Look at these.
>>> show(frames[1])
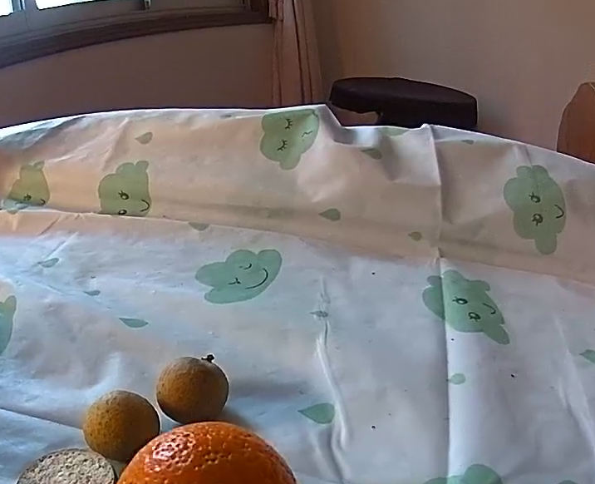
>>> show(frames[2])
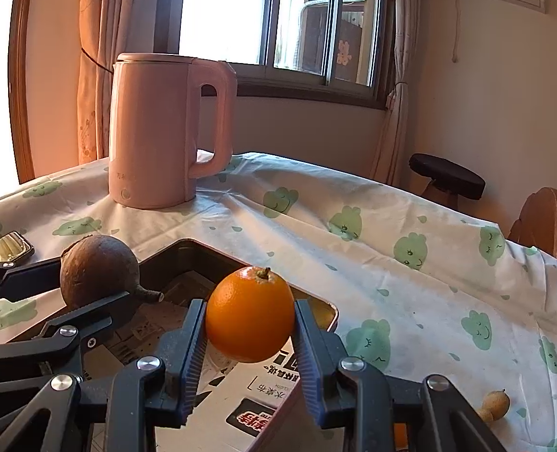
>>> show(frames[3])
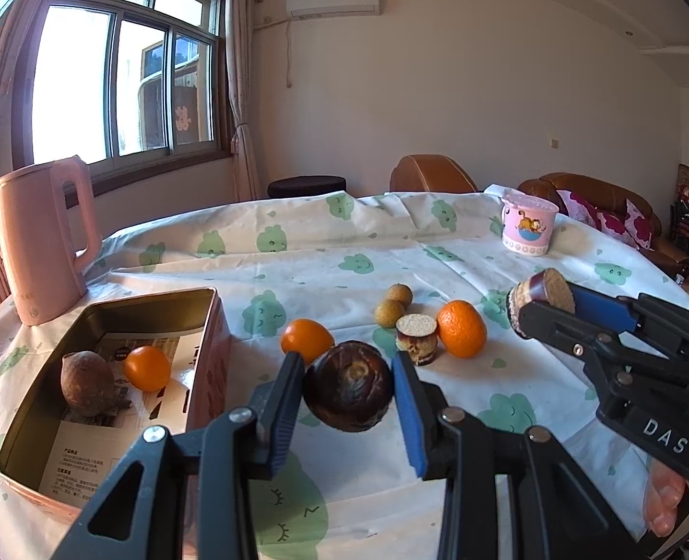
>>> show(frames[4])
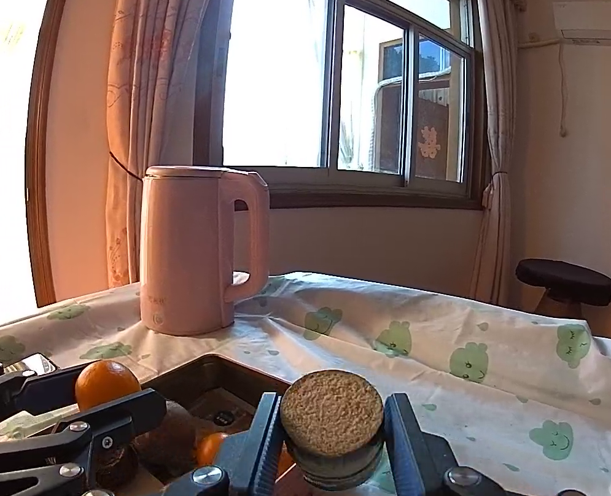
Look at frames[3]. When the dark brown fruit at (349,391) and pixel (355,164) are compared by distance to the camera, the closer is the dark brown fruit at (349,391).
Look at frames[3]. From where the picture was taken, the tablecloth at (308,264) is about 1.2 feet away.
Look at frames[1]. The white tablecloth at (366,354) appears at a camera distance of 0.7 feet.
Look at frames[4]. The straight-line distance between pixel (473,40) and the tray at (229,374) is 8.4 feet.
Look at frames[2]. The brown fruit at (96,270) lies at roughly 0.4 feet from the camera.
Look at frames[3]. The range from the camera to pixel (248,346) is 0.8 feet.
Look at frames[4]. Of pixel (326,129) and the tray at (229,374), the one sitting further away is pixel (326,129).
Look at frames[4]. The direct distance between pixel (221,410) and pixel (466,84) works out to 7.9 feet.
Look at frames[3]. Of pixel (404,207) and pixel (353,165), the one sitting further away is pixel (353,165).
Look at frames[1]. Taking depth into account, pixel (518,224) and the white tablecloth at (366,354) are 0.5 feet apart.
